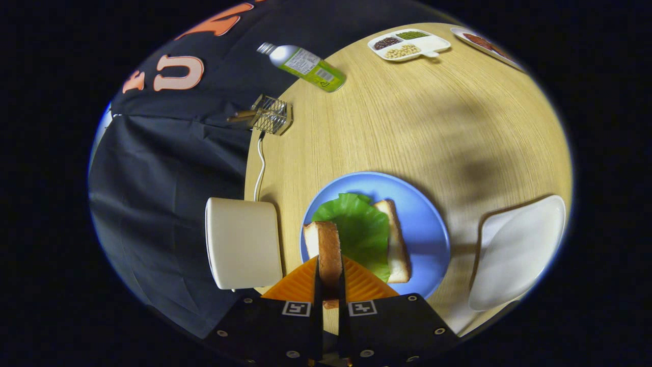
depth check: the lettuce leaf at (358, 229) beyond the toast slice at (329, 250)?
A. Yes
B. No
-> A
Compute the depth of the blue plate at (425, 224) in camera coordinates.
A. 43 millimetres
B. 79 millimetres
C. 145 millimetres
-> C
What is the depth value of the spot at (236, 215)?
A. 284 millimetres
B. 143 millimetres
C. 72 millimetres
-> A
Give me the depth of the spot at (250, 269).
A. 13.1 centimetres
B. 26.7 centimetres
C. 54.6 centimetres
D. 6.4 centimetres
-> B
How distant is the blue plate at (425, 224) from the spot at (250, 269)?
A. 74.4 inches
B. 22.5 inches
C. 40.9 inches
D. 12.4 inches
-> D
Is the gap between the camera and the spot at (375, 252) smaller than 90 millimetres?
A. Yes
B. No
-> B
